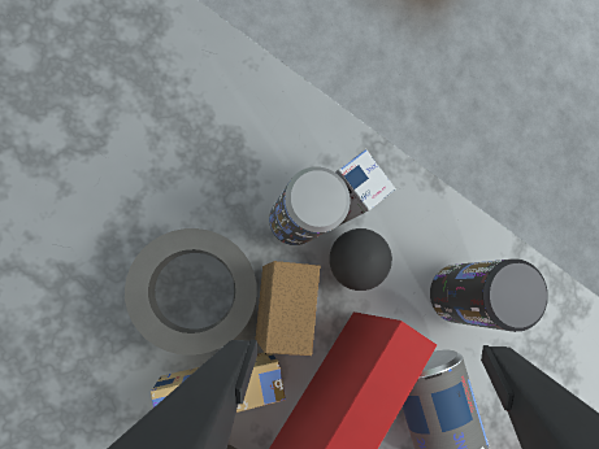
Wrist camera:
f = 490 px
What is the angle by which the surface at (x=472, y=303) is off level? 90°.
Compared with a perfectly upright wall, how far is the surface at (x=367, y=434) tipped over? 90°.
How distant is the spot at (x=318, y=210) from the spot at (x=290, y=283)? 0.07 meters.
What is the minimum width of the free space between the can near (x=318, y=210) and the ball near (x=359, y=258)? 0.02 meters.
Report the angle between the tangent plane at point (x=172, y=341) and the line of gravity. 90°.
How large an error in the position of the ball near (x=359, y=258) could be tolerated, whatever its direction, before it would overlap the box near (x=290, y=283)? 0.03 meters.
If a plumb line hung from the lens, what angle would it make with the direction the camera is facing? 12°.
